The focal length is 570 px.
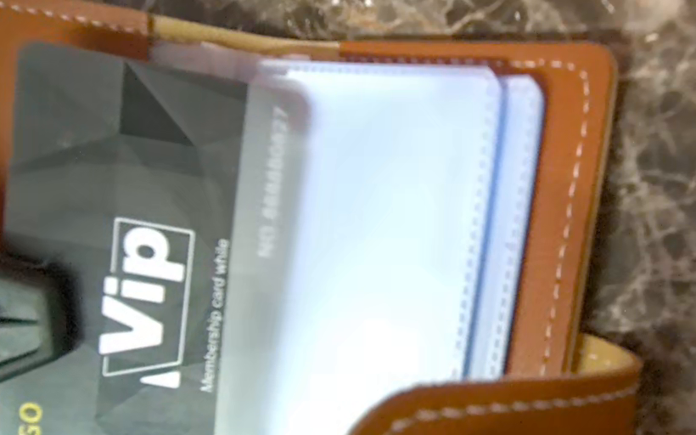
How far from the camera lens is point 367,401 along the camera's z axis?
102 millimetres

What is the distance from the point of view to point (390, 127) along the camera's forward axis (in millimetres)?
101

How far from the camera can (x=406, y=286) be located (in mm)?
98

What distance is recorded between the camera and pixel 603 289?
83 mm

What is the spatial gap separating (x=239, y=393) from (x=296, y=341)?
1.8 centimetres

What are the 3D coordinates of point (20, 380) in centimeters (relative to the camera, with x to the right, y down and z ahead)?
(-6.1, 3.1, 13.5)

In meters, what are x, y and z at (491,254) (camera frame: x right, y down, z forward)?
(0.023, 0.006, 0.088)

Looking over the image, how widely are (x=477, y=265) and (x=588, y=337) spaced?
0.021m

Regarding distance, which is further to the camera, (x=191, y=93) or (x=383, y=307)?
(x=191, y=93)

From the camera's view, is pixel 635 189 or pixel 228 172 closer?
pixel 635 189

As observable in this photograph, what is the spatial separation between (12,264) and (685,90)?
12.6 cm

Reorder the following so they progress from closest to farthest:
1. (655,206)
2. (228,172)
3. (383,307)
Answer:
(655,206) → (383,307) → (228,172)

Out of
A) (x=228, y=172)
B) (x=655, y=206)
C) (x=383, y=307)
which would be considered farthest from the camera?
(x=228, y=172)

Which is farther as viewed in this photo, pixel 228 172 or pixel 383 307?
pixel 228 172

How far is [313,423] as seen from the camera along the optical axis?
0.111m

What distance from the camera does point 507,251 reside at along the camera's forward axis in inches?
3.42

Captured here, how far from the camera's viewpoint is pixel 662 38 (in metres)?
0.080

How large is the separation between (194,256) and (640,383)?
0.289 feet

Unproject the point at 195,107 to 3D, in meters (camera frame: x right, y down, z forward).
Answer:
(-0.026, -0.019, 0.125)

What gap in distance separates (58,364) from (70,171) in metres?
0.036

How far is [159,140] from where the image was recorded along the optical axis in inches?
4.99

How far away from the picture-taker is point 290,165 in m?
0.117
